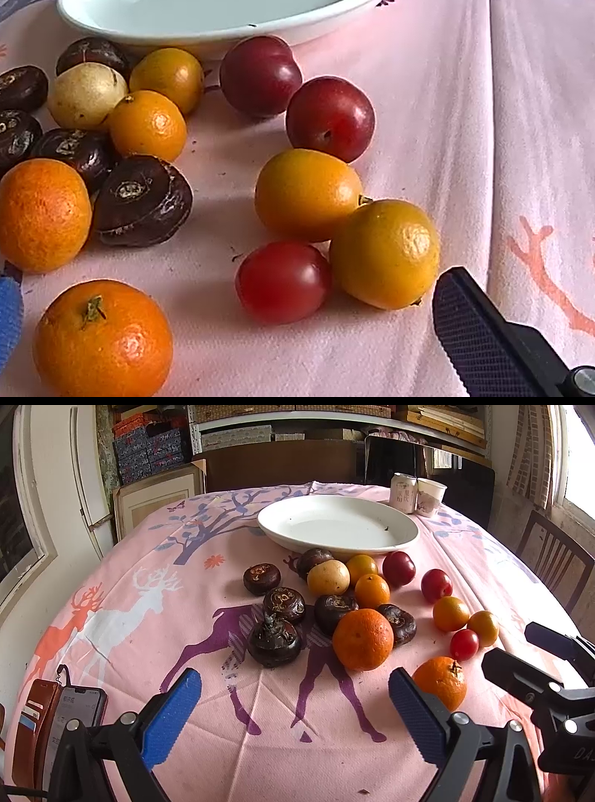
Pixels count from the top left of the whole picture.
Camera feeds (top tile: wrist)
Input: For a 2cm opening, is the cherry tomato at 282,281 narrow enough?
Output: Nope
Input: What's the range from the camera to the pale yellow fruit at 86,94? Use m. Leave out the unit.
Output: 0.247
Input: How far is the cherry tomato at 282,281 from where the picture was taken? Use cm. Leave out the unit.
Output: 15.7
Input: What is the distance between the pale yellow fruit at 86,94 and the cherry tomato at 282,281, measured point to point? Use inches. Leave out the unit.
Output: 5.6
